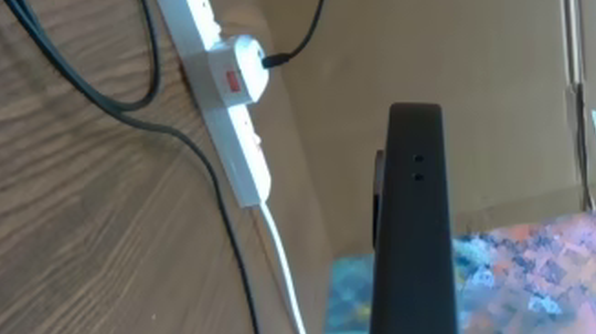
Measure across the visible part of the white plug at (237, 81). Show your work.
True size ≈ 6.3 cm
Edges: (197, 98), (266, 70)
Apparent size = sqrt((266 - 197)^2 + (98 - 70)^2) = 74 px
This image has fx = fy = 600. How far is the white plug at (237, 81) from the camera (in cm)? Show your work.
Depth = focal length * true size / apparent size = 600 * 6.3 / 74 = 51.1 cm
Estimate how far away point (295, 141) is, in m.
0.89
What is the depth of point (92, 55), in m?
0.35
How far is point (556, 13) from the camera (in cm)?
87.4
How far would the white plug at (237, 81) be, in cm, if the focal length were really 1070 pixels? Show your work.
Depth = focal length * true size / apparent size = 1070 * 6.3 / 74 = 91.1 cm
